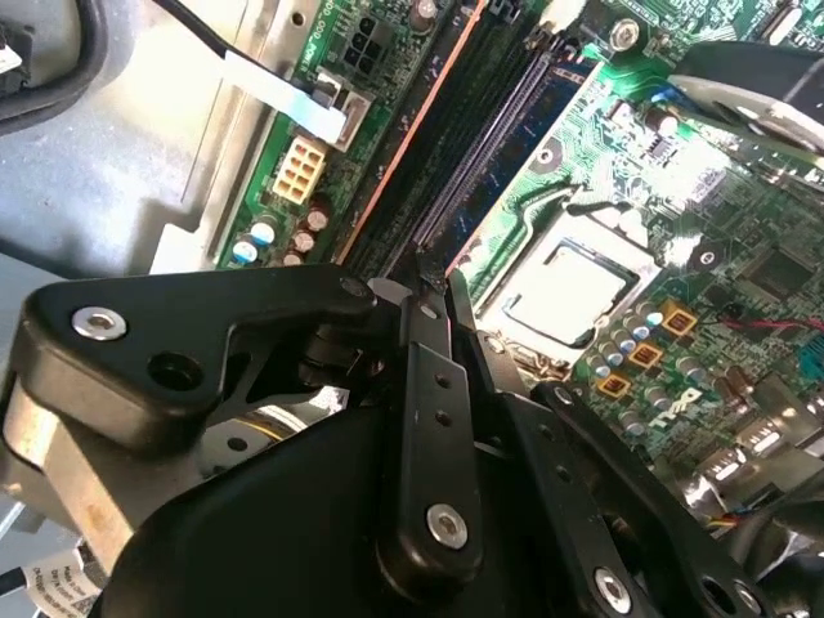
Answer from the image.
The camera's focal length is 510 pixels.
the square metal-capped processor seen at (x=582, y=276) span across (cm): 5.5
